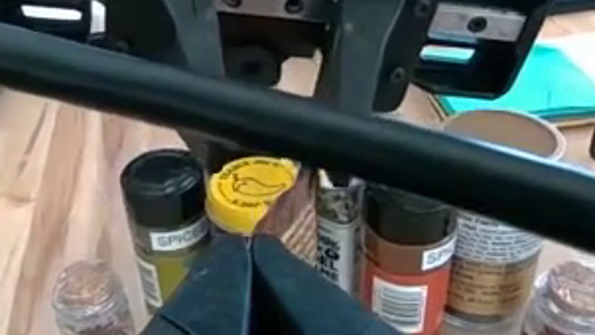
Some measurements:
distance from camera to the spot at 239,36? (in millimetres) roughly 217 mm
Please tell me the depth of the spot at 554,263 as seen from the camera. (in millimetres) roughly 423 mm
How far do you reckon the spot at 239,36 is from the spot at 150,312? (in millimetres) roughly 212 mm
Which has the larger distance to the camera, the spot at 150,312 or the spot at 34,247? the spot at 34,247
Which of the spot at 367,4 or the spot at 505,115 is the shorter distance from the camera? the spot at 367,4
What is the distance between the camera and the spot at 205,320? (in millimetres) roughly 73 mm
